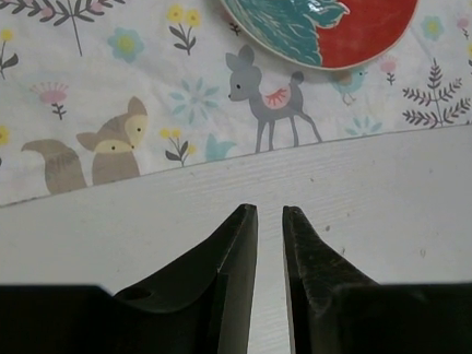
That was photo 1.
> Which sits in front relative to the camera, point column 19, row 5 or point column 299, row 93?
point column 19, row 5
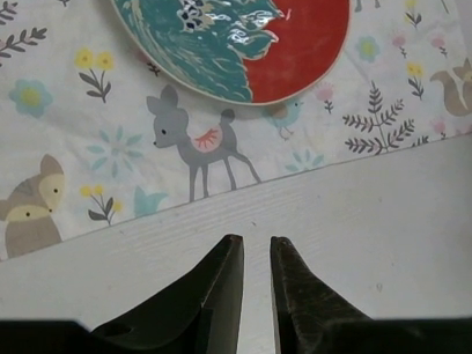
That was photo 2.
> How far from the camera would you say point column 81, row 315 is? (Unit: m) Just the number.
0.327
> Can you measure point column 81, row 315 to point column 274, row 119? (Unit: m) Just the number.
0.218
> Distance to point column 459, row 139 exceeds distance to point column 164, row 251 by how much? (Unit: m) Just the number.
0.120
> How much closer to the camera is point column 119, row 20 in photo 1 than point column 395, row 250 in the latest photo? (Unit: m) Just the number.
0.081
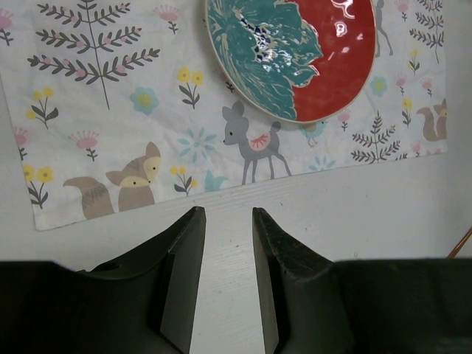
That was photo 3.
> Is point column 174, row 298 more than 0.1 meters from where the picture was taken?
no
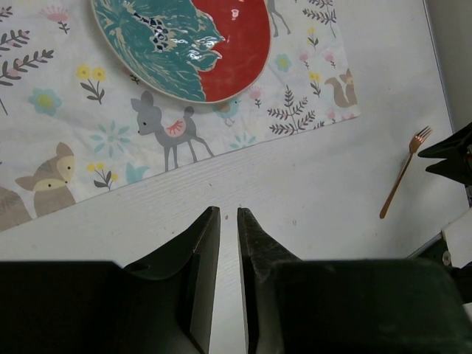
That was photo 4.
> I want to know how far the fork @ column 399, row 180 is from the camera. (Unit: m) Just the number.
0.530
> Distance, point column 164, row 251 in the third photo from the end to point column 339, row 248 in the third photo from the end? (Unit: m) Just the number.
0.159
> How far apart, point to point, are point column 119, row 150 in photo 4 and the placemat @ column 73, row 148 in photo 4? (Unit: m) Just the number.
0.043
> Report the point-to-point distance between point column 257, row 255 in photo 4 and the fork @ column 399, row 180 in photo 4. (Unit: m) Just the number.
0.534
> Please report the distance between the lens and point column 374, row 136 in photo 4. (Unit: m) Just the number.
0.506
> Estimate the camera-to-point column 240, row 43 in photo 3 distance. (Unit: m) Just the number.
0.306
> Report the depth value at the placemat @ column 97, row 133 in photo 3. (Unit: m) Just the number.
0.272
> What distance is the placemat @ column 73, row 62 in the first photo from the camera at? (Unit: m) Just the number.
0.337
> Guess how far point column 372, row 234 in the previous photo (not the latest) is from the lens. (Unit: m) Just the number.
0.404
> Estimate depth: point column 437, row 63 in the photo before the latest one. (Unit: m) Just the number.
0.424
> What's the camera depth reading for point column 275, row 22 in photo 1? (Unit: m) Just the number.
0.365
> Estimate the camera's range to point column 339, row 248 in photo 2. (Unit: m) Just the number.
0.405
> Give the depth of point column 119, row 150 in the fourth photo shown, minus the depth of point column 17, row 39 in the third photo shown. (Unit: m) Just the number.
0.066
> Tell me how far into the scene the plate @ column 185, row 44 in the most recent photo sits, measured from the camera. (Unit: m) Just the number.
0.342
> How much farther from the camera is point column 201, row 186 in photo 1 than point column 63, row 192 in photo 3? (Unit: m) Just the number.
0.093
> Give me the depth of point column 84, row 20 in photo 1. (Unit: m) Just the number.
0.339
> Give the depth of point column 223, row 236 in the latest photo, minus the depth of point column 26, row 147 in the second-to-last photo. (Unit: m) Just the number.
0.111
